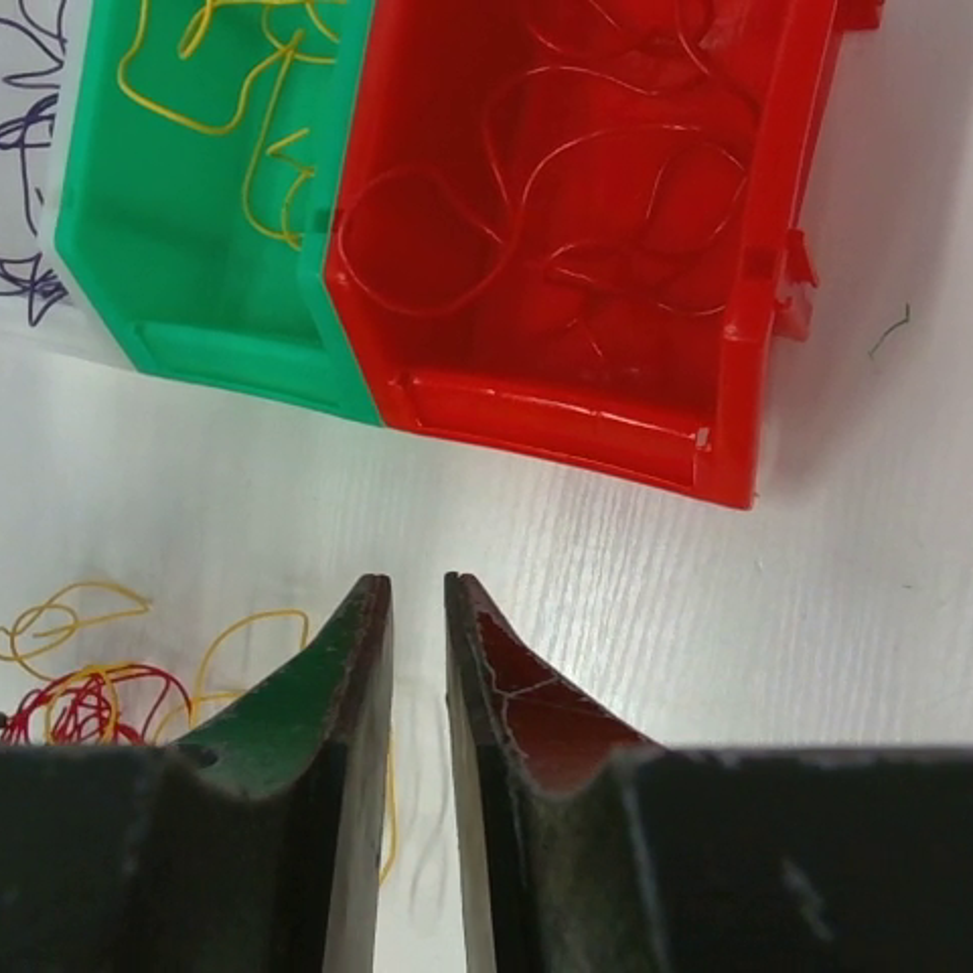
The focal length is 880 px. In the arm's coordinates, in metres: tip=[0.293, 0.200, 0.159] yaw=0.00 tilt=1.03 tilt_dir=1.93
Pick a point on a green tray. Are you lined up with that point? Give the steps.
Green tray: at (209, 298)
Going straight down, the gripper lands at: (655, 560)
Offset right in the picture ≈ -0.178 m
Offset up in the picture ≈ 0.105 m
Picture right, in the arm's axes = (cos(yaw), sin(yaw)) = (cos(0.00), sin(0.00)) = (1.000, 0.000)
Picture up, in the arm's axes = (-sin(yaw), cos(yaw)) = (0.000, 1.000)
Move = offset right × picture right + offset up × picture up = -0.178 × (1.000, 0.000) + 0.105 × (0.000, 1.000) = (-0.178, 0.105) m
Goal = tip + move = (0.293, 0.200) + (-0.178, 0.105) = (0.115, 0.305) m
Distance to move = √((-0.178)² + 0.105²) = 0.207 m
Lined up (within 0.02 m)? 0.207 ≥ 0.02, so no
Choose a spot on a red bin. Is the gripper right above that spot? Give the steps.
Red bin: at (568, 262)
Going straight down, the gripper lands at: (655, 560)
Offset right in the picture ≈ -0.026 m
Offset up in the picture ≈ 0.099 m
Picture right, in the arm's axes = (cos(yaw), sin(yaw)) = (cos(0.00), sin(0.00)) = (1.000, 0.000)
Picture up, in the arm's axes = (-sin(yaw), cos(yaw)) = (0.000, 1.000)
Move = offset right × picture right + offset up × picture up = -0.026 × (1.000, 0.000) + 0.099 × (0.000, 1.000) = (-0.026, 0.099) m
Goal = tip + move = (0.293, 0.200) + (-0.026, 0.099) = (0.267, 0.299) m
Distance to move = √((-0.026)² + 0.099²) = 0.102 m
Lined up (within 0.02 m)? 0.102 ≥ 0.02, so no
